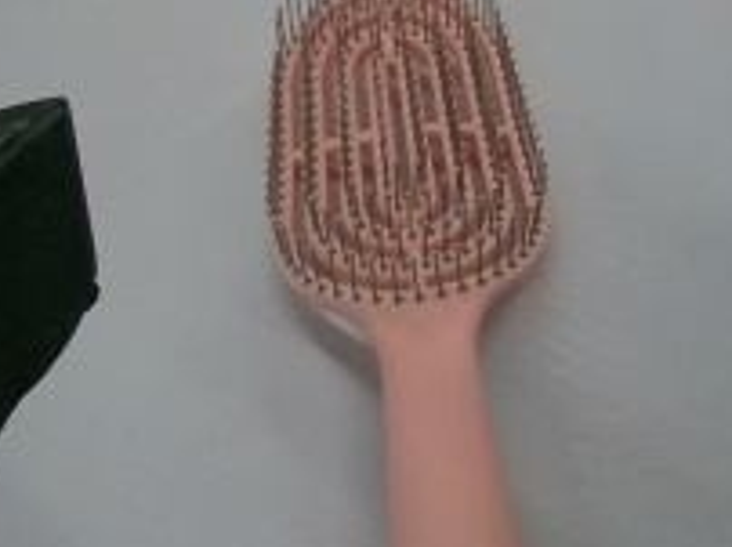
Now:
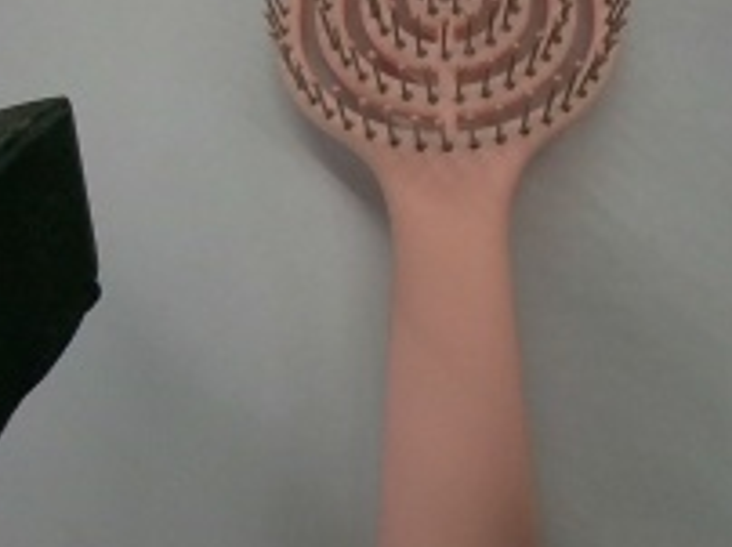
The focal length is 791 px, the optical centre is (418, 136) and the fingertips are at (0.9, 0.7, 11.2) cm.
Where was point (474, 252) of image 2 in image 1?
[452, 377]
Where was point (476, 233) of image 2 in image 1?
[451, 359]
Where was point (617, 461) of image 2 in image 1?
out of view
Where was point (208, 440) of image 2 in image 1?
out of view
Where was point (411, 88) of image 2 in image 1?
[386, 262]
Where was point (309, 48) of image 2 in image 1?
[303, 244]
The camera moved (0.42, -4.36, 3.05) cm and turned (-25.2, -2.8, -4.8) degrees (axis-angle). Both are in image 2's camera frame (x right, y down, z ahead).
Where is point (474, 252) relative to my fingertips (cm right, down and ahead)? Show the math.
Same point in image 1: (452, 377)
Lens distortion: small
Corrected for the turn = (452, 377) rotated by (25.2, 2.8, 4.8) degrees = (484, 25)
Parallax in y = 25 - 252 = -227 px
Pixels from centre = 25 - 136 = -111 px
Depth = (focal length · move down - pixels from centre · move ahead) / parallax = (791 · (-4.36) - (-111) · 3.05) / (-227) = (-3448.76 - (-338.55)) / (-227) = -3110.21 / (-227) = 13.7 cm
Right of the camera = (x - centre x) · depth / focal length = (474 - 418) · 13.7 / 791 = 1.0 cm
Down from the camera = (y - centre y) · depth / focal length = (252 - 136) · 13.7 / 791 = 2.0 cm
Offset = (right, down, depth) - fingertips = (1.0, 2.0, 13.7) - (0.9, 0.7, 11.2) = (0.1, 1.3, 2.5) cm
Between the fingers? no
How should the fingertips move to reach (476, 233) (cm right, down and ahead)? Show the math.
Same point in image 1: (451, 359)
Lens distortion: small
Corrected for the turn = (451, 359) rotated by (25.2, 2.8, 4.8) degrees = (485, 8)
Parallax in y = 8 - 233 = -225 px
Pixels from centre = 8 - 136 = -128 px
Depth = (focal length · move down - pixels from centre · move ahead) / parallax = (791 · (-4.36) - (-128) · 3.05) / (-225) = (-3448.76 - (-390.4)) / (-225) = -3058.36 / (-225) = 13.6 cm
Right of the camera = (x - centre x) · depth / focal length = (476 - 418) · 13.6 / 791 = 1.0 cm
Down from the camera = (y - centre y) · depth / focal length = (233 - 136) · 13.6 / 791 = 1.7 cm
Offset = (right, down, depth) - fingertips = (1.0, 1.7, 13.6) - (0.9, 0.7, 11.2) = (0.1, 1.0, 2.4) cm
Between the fingers? no
